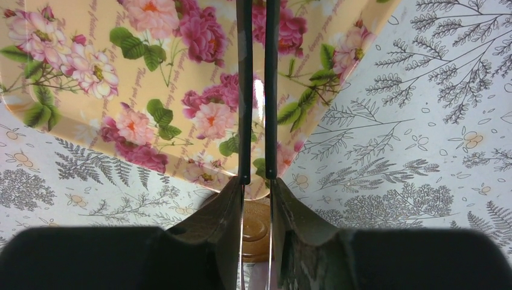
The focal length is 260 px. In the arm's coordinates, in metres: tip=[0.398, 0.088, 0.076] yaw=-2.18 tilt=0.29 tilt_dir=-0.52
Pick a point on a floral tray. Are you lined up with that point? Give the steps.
Floral tray: at (119, 75)
Where the gripper would land: (260, 123)
Error right in the image ≈ -0.099 m
Error up in the image ≈ 0.038 m
Image right, in the arm's axes = (cos(yaw), sin(yaw)) = (cos(-2.18), sin(-2.18)) = (-0.572, -0.820)
Image up, in the arm's axes = (-sin(yaw), cos(yaw)) = (0.820, -0.572)
Move = error right × image right + error up × image up = -0.099 × (-0.572, -0.820) + 0.038 × (0.820, -0.572) = (0.088, 0.059) m
Goal = tip + move = (0.398, 0.088) + (0.088, 0.059) = (0.486, 0.147) m
Distance to move = √(0.088² + 0.059²) = 0.106 m
Lined up (within 0.02 m)? 0.106 ≥ 0.02, so no
